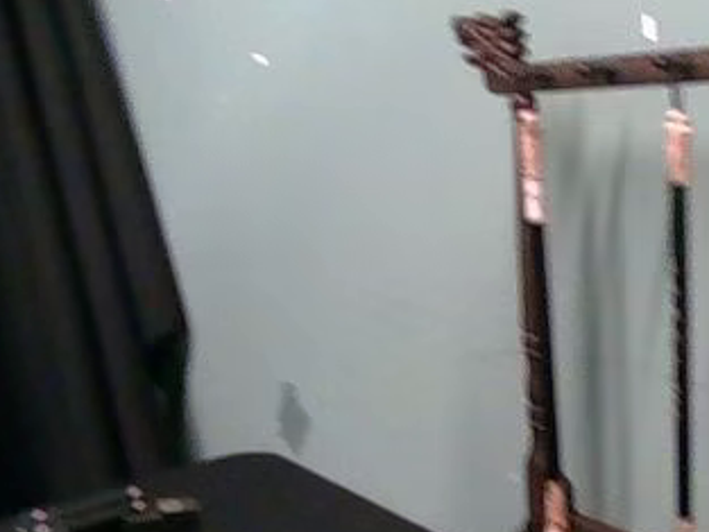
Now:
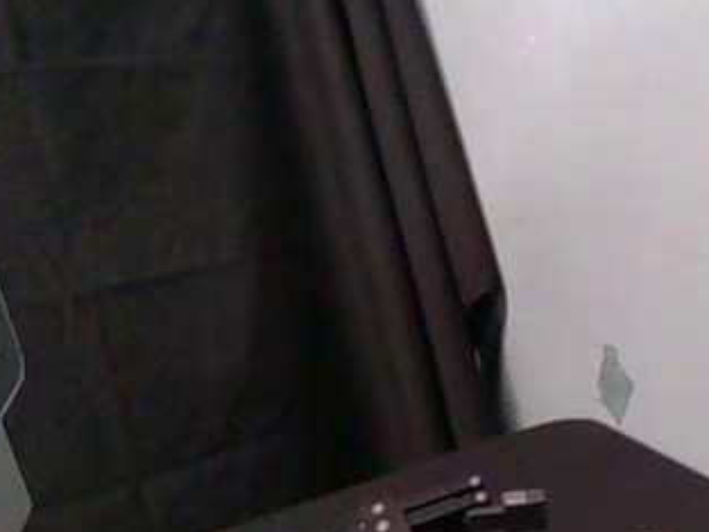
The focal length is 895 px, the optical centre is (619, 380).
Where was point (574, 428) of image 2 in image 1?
[253, 460]
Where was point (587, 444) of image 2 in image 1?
[263, 473]
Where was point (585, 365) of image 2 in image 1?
[266, 401]
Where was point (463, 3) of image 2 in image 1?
[155, 54]
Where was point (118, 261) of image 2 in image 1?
out of view
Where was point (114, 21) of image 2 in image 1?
out of view
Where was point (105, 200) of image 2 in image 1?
out of view
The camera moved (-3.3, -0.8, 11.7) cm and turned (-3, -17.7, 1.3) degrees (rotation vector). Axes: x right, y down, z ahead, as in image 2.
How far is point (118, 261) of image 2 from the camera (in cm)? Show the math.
Same point in image 1: out of view, so can't triangulate
Depth: about 81.5 cm
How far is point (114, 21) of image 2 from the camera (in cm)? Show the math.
Same point in image 1: out of view, so can't triangulate
Depth: about 78.6 cm
